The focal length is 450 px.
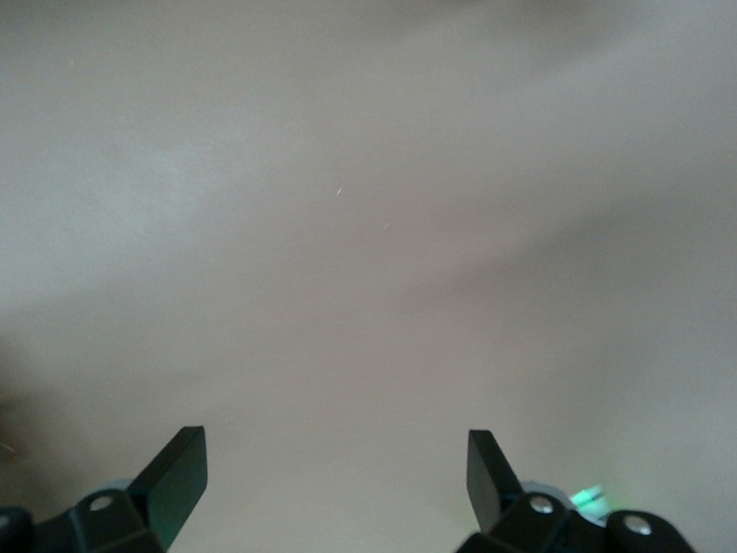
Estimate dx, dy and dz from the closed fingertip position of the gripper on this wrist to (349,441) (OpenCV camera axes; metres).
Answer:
(-0.019, 0.162, 0.440)

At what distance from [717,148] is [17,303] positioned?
2.857ft

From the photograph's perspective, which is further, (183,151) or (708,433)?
(708,433)

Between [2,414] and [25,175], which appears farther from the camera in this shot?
[2,414]

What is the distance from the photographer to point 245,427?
593mm

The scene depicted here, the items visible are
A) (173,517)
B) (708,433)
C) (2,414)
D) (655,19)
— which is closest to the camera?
(173,517)

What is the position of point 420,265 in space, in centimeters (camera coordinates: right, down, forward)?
(6.1, -1.6, 55.0)

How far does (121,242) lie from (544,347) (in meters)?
0.54

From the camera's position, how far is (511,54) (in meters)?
0.50

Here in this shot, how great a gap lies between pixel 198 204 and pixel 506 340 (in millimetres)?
417

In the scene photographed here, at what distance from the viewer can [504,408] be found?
60.2cm

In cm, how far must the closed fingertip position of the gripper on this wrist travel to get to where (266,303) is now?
40.8

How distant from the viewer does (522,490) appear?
11.8 cm

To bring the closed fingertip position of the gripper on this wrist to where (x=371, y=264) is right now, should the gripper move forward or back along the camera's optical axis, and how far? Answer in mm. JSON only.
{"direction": "forward", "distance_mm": 383}

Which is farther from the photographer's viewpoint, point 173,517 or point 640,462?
point 640,462

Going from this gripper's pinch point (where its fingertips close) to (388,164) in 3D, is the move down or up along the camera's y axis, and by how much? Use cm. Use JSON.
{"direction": "up", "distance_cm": 19.3}

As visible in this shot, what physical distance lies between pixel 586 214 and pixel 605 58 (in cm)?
17.7

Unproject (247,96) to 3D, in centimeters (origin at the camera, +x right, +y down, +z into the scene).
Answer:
(-13.9, -20.4, 49.7)

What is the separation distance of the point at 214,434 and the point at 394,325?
0.28 metres

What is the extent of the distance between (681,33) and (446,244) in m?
0.35

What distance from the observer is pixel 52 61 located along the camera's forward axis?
0.48 meters

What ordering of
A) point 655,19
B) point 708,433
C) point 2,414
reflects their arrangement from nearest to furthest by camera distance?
point 655,19
point 2,414
point 708,433

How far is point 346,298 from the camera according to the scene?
55.6 centimetres

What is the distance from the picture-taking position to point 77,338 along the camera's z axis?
1.819ft

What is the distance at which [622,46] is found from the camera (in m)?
0.50

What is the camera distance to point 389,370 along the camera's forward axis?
581 millimetres

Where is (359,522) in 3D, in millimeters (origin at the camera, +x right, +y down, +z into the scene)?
(-17, 350, 636)
